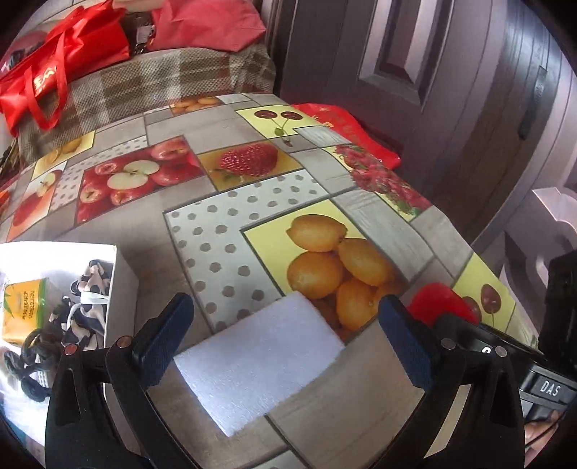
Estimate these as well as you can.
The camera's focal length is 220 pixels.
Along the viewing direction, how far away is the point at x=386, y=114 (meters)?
~0.485 m
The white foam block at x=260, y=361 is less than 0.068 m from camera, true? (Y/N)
N
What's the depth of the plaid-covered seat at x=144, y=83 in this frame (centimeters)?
~34.5 cm
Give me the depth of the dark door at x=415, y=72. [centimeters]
~35.8 cm
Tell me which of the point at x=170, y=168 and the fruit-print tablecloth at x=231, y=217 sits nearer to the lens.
the fruit-print tablecloth at x=231, y=217
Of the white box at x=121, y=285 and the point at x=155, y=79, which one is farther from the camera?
the point at x=155, y=79
